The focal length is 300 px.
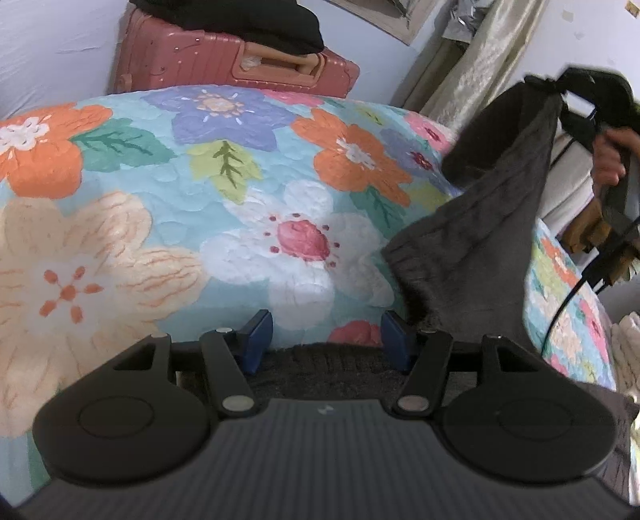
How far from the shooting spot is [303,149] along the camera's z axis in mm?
280

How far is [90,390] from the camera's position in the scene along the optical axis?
0.053 m

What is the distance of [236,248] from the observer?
182 millimetres

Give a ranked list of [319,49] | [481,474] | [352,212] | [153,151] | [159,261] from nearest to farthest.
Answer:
[481,474]
[159,261]
[153,151]
[352,212]
[319,49]

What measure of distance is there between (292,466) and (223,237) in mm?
158

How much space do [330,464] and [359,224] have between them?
21.6 centimetres

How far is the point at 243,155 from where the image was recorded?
237mm

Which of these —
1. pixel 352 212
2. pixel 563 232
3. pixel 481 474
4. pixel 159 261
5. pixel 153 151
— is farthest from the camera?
pixel 563 232

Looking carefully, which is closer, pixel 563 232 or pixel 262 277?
pixel 262 277

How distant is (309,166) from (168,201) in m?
0.134

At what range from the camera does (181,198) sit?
0.606 ft

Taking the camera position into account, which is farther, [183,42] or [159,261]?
[183,42]

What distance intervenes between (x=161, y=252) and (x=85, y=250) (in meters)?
0.050

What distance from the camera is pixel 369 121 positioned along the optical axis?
40.7 centimetres

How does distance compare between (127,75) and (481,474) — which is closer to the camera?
(481,474)

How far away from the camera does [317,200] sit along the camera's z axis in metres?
0.244

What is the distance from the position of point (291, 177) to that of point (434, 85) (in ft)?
3.555

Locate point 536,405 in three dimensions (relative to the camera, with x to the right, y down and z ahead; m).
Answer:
(0.051, 0.037, 0.051)

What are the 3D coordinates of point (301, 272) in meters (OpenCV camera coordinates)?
(-0.014, 0.013, 0.193)

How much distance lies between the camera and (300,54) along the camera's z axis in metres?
0.383

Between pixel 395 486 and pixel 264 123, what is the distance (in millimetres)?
302

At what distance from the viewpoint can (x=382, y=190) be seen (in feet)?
0.986

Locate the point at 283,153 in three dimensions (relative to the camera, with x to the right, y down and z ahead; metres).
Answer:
(-0.037, -0.092, 0.262)
